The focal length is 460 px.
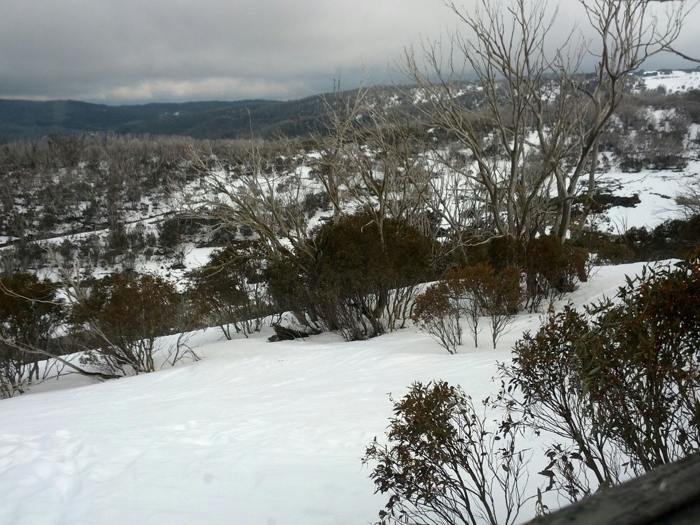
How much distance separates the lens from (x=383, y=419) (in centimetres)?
492

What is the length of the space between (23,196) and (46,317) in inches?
1942

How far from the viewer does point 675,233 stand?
23.5m

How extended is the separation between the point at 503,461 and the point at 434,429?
1278 mm

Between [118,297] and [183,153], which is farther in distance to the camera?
[183,153]

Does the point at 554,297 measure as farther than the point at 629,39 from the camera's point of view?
Yes

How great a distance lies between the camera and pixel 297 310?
1193 cm

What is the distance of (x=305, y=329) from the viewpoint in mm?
12125

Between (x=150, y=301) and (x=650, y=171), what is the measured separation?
161 feet

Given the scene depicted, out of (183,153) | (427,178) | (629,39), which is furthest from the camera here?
(183,153)

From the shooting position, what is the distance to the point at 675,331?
6.62ft

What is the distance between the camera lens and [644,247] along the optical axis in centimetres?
2310

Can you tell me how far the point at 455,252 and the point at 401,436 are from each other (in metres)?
11.5

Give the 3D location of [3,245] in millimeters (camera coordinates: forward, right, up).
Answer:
(42472, -31582, 1535)

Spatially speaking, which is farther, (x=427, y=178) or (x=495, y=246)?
(x=427, y=178)

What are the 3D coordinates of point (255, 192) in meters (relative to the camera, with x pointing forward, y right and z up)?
(12.25, -2.50, 1.87)

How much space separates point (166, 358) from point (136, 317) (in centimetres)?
142

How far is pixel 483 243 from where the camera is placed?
1230cm

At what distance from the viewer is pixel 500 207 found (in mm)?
15180

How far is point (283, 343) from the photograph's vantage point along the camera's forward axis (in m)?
10.6

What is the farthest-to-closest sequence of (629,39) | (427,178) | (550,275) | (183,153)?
(183,153) > (427,178) > (550,275) > (629,39)

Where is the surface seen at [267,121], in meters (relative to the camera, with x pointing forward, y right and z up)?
(74.33, -13.21, 22.80)

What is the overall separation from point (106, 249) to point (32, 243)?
24.0ft
